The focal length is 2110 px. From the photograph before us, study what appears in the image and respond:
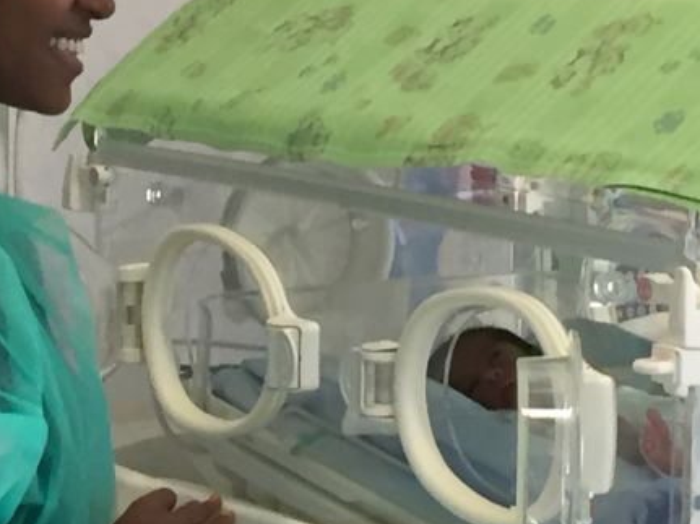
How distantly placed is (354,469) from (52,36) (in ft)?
1.23

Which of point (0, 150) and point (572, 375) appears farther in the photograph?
point (0, 150)

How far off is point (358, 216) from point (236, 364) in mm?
154

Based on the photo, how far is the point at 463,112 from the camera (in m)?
1.39

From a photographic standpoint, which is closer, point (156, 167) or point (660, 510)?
point (660, 510)

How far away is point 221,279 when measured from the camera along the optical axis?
166 cm

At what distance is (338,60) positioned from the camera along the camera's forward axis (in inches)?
60.9

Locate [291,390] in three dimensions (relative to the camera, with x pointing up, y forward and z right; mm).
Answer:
(-92, 1514, -42)

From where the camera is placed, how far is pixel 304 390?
153cm

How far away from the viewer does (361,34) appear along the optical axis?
5.14 ft

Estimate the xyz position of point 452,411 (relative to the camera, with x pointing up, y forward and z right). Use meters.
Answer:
(-0.10, 1.48, 0.07)

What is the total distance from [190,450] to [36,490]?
311mm

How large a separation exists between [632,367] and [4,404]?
0.38 metres

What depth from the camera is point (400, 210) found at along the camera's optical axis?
1455mm

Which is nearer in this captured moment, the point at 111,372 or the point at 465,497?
the point at 465,497

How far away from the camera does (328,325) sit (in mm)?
1581

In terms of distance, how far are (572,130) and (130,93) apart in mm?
484

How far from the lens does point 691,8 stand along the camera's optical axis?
1.37 meters

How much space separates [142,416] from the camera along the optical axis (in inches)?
71.0

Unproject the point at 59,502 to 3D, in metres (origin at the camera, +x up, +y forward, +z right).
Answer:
(-0.16, 1.37, -0.19)

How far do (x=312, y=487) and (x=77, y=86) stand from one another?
0.75 m
